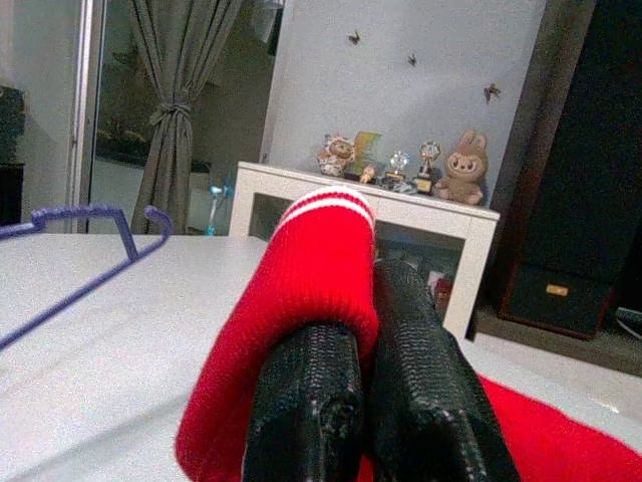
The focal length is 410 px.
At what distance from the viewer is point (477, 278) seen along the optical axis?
3.391 feet

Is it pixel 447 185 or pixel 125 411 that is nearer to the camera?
pixel 125 411

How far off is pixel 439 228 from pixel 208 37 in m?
1.059

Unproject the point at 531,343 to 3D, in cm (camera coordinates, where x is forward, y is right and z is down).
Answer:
(102.0, 53.5, 27.2)

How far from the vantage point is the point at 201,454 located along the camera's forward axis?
0.073 metres

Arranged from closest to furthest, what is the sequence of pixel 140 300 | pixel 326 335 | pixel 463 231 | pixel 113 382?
pixel 326 335
pixel 113 382
pixel 140 300
pixel 463 231

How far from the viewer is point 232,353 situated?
0.218 feet

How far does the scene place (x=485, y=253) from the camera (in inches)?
40.28

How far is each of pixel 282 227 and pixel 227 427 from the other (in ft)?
0.138

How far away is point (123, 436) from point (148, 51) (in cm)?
150.9

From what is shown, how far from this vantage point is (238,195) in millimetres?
1198

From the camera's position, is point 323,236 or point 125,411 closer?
point 323,236

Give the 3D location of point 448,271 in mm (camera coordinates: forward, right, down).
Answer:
(1076, 343, 94)

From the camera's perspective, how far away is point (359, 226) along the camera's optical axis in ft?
0.301

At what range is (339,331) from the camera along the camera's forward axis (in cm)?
6.3

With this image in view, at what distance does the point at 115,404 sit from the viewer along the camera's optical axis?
33.9cm
